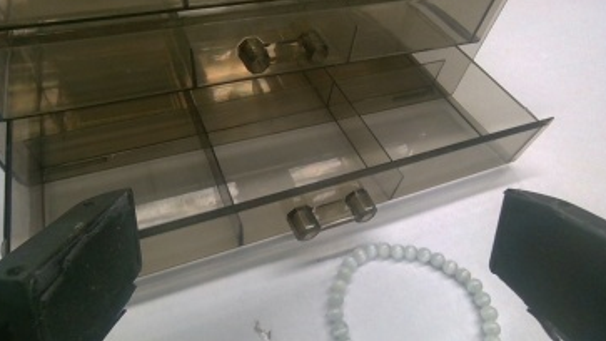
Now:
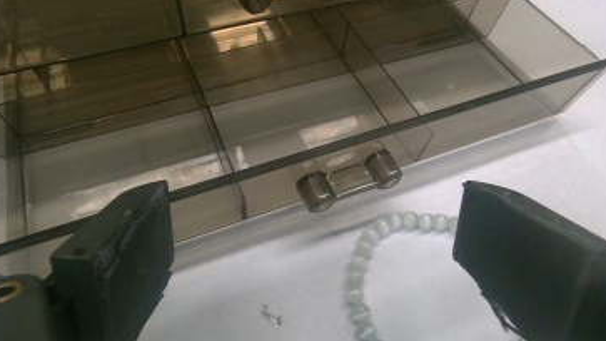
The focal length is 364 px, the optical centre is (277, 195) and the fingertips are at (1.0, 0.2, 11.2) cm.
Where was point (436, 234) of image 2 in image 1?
[407, 263]
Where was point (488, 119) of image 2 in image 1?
[451, 165]
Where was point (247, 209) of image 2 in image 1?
[244, 237]
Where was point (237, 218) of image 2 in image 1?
[234, 244]
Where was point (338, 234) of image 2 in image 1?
[322, 260]
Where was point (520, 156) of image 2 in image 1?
[479, 197]
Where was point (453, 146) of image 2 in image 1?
[421, 187]
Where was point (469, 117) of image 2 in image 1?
[435, 163]
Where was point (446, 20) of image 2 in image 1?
[417, 80]
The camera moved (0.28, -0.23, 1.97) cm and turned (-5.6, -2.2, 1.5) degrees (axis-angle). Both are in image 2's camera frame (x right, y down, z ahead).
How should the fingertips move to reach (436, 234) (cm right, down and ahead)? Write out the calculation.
Same point in image 1: (407, 263)
Lens distortion: small
Without the rotation = (407, 263) rotated by (5.6, 2.2, -1.5) degrees = (422, 224)
Shift in x = 422 - 436 = -14 px
Pixels from centre = 422 - 277 = 145 px
Depth = (focal length * move right - pixels from centre * move ahead) / shift = (364 * 0.28 - 145 * 1.97) / (-14) = (101.92 - 285.65) / (-14) = -183.73 / (-14) = 13.1 cm
Right of the camera = (x - centre x) * depth / focal length = (436 - 277) * 13.1 / 364 = 5.7 cm
Down from the camera = (y - centre y) * depth / focal length = (234 - 195) * 13.1 / 364 = 1.4 cm
From the fingertips = (right, down, depth) - fingertips = (5.7, 1.4, 13.1) - (1.0, 0.2, 11.2) = (4.7, 1.2, 1.9) cm
Between the fingers? maybe
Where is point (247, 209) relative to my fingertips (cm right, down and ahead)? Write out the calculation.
Same point in image 1: (244, 237)
Lens distortion: small
Without the rotation = (244, 237) rotated by (5.6, 2.2, -1.5) degrees = (259, 202)
Shift in x = 259 - 247 = 12 px
Pixels from centre = 259 - 277 = -18 px
Depth = (focal length * move right - pixels from centre * move ahead) / shift = (364 * 0.28 - (-18) * 1.97) / 12 = (101.92 - (-35.46)) / 12 = 137.38 / 12 = 11.4 cm
Right of the camera = (x - centre x) * depth / focal length = (247 - 277) * 11.4 / 364 = -0.9 cm
Down from the camera = (y - centre y) * depth / focal length = (209 - 195) * 11.4 / 364 = 0.4 cm
From the fingertips = (right, down, depth) - fingertips = (-0.9, 0.4, 11.4) - (1.0, 0.2, 11.2) = (-1.9, 0.2, 0.2) cm
Between the fingers? yes
